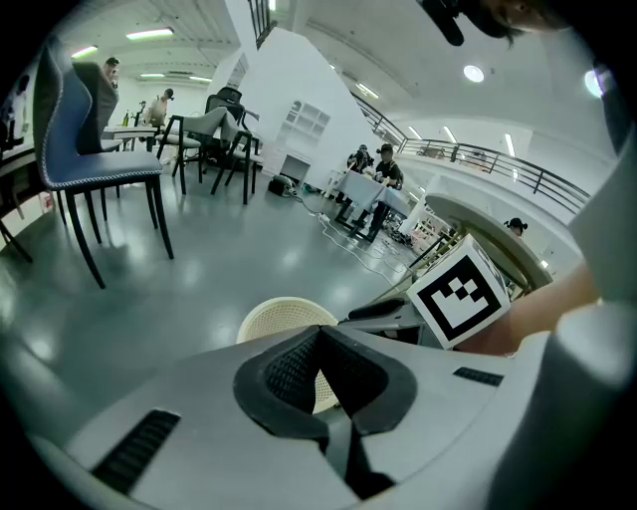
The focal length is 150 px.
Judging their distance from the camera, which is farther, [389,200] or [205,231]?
[389,200]

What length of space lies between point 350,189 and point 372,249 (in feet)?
2.882

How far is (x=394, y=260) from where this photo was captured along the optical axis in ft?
7.109

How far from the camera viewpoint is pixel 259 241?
3.405 feet

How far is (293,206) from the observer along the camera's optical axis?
2026 millimetres

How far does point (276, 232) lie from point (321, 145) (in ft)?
11.401

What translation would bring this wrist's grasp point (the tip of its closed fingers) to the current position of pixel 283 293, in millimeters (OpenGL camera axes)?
(-192, -165, -667)

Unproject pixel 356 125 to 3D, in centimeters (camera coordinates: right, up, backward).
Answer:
(106.2, 347.8, -334.0)

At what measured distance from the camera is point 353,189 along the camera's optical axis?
185.3cm

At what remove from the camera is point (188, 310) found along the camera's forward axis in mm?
466

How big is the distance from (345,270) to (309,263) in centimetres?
34.9

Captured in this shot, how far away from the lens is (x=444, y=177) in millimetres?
3605

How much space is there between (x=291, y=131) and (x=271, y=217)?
3.078 metres

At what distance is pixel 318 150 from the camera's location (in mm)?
3547

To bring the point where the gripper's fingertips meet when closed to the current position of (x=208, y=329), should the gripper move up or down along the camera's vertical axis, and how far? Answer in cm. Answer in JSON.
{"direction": "down", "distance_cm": 23.5}

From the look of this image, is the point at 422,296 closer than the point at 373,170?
Yes

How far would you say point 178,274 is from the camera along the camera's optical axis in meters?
0.548

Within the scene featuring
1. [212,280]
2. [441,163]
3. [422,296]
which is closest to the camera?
[422,296]

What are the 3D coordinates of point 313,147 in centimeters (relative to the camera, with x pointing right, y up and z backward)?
(-12.4, 270.8, -346.3)

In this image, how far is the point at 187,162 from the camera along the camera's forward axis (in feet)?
5.360

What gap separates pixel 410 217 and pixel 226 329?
5.471m

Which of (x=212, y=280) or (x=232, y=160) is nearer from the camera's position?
(x=212, y=280)

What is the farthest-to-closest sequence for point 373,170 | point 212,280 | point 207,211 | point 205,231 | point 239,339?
point 373,170, point 207,211, point 205,231, point 212,280, point 239,339

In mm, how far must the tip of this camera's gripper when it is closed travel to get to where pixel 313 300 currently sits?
755

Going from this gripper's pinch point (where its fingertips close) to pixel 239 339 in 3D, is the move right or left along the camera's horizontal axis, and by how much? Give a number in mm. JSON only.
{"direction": "left", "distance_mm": 167}

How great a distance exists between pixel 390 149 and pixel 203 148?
9.259 ft

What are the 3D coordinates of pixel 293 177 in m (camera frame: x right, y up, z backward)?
(-0.681, 2.060, -3.897)
